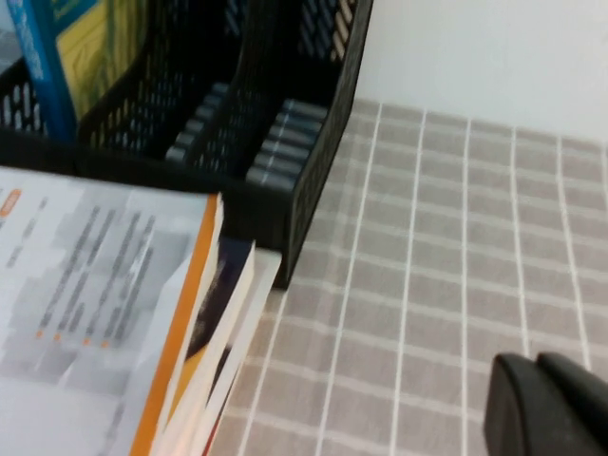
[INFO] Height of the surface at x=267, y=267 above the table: 4.6 cm.
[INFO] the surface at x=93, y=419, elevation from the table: 12.4 cm.
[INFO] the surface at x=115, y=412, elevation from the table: 12.4 cm.
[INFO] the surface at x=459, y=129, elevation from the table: 0.0 cm.
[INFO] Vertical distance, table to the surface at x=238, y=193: 9.2 cm.
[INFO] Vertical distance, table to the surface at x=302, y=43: 6.4 cm.
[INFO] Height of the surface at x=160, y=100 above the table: 4.0 cm.
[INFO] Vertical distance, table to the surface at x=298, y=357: 0.0 cm.
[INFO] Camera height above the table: 36.8 cm.
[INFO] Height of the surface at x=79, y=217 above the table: 12.7 cm.
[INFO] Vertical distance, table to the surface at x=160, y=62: 7.1 cm.
